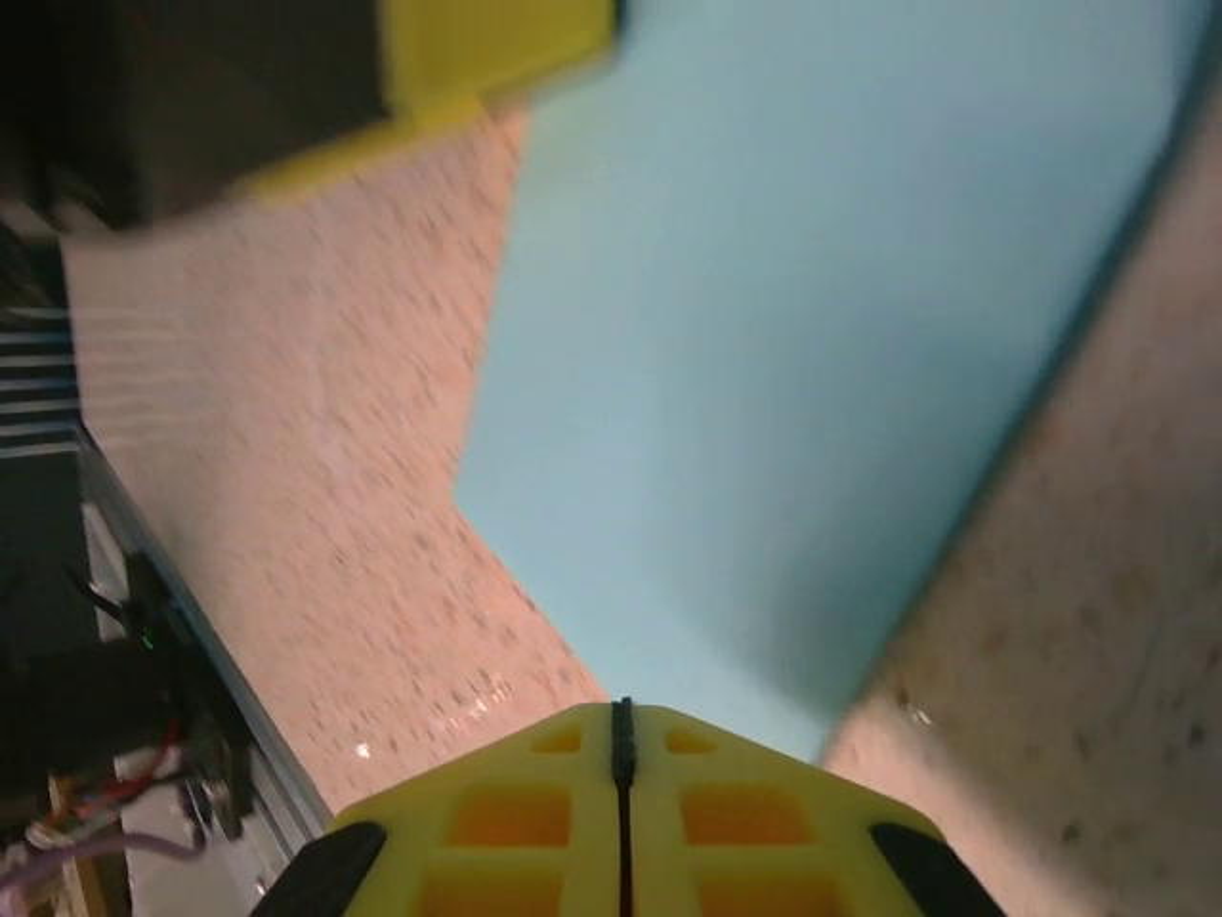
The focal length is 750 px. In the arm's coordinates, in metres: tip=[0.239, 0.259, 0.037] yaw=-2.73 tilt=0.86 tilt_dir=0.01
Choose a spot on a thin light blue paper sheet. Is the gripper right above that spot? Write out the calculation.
Thin light blue paper sheet: pixel (812, 234)
Going straight down, the gripper lands at: (762, 675)
Gap right in the image ≈ 0.008 m
Gap up in the image ≈ 0.063 m
Image right, in the arm's axes = (cos(yaw), sin(yaw)) = (cos(-2.73), sin(-2.73)) = (-0.916, -0.400)
Image up, in the arm's axes = (-sin(yaw), cos(yaw)) = (0.400, -0.916)
Move = gap right * image right + gap up * image up = 0.008 * (-0.916, -0.400) + 0.063 * (0.400, -0.916) = (0.018, -0.061) m
Target = tip + move = (0.239, 0.259) + (0.018, -0.061) = (0.257, 0.198) m
Distance to move = sqrt(0.018^2 + (-0.061)^2) = 0.064 m
Lined up (within 0.02 m)? 0.064 >= 0.02, so no
